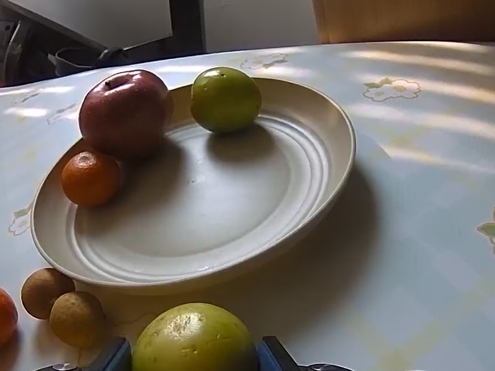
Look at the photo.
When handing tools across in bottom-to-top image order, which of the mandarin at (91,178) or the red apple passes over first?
the mandarin
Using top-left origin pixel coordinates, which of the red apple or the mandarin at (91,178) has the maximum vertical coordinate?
the mandarin
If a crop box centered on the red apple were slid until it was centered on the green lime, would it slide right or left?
right
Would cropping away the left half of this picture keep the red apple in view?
no
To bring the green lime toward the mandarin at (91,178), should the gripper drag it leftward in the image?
yes
